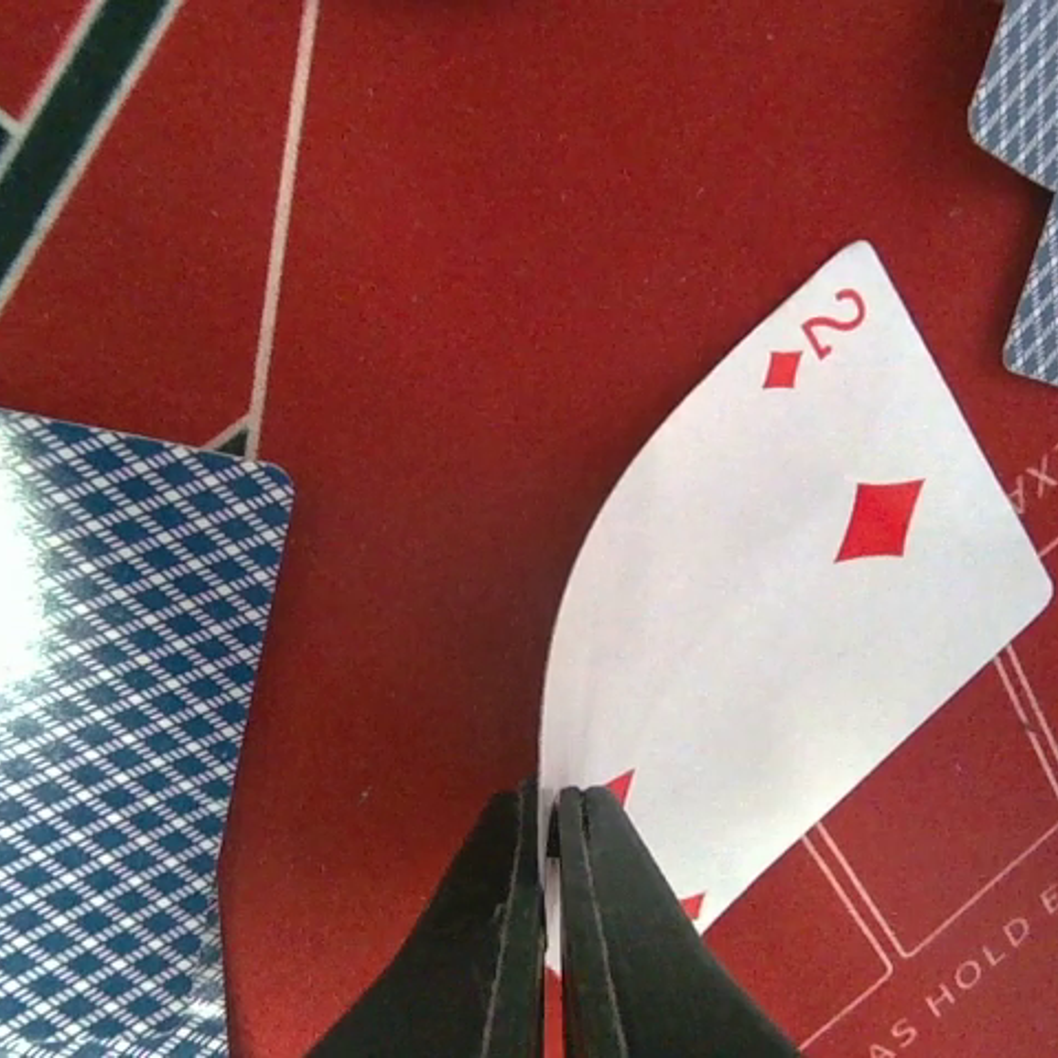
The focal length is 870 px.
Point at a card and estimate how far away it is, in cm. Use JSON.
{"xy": [807, 560], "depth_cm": 10.5}
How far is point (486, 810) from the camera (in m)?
0.083
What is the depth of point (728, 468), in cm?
9.9
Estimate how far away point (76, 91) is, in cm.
7.4
